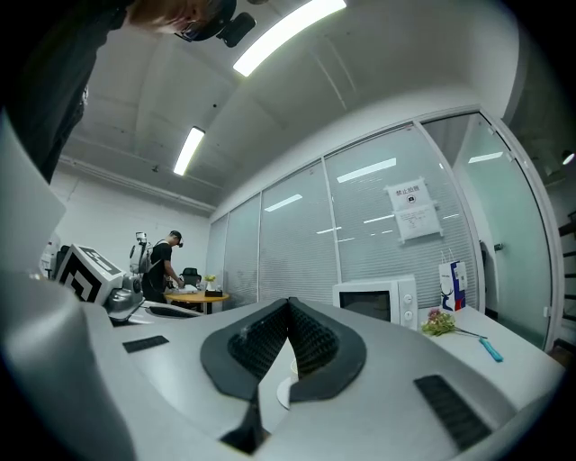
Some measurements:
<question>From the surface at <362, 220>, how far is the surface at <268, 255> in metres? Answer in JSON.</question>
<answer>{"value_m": 1.12}</answer>
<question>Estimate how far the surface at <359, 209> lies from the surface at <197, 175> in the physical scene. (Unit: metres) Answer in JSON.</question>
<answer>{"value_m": 3.92}</answer>
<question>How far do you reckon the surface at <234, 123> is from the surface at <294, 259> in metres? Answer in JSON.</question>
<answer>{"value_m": 2.63}</answer>
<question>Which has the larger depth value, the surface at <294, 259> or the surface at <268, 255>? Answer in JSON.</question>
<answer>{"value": "surface at <268, 255>"}</answer>
